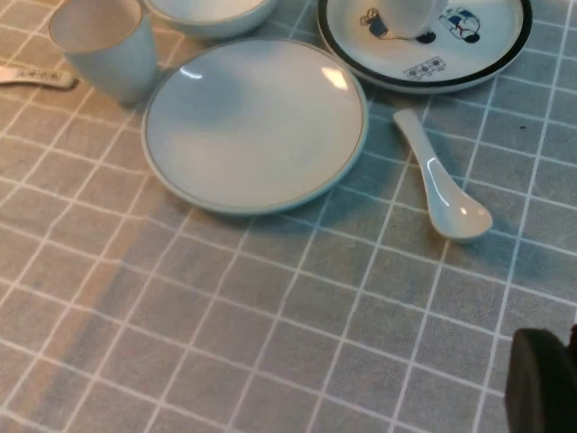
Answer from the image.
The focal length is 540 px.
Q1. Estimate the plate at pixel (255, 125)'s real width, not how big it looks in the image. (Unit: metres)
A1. ~0.181 m

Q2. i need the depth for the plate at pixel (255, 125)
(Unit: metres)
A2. ~0.456 m

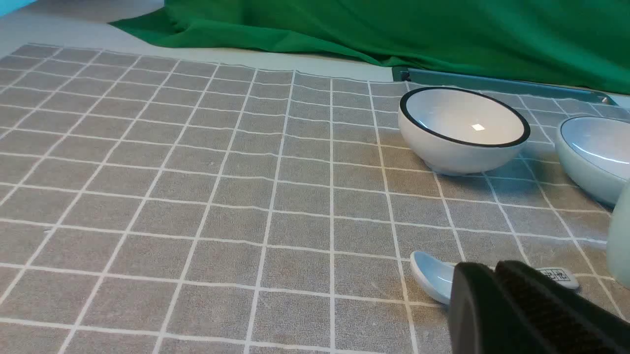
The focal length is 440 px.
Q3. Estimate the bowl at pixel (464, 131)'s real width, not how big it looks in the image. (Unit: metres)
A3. ~0.105 m

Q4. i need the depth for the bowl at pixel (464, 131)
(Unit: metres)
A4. ~0.429 m

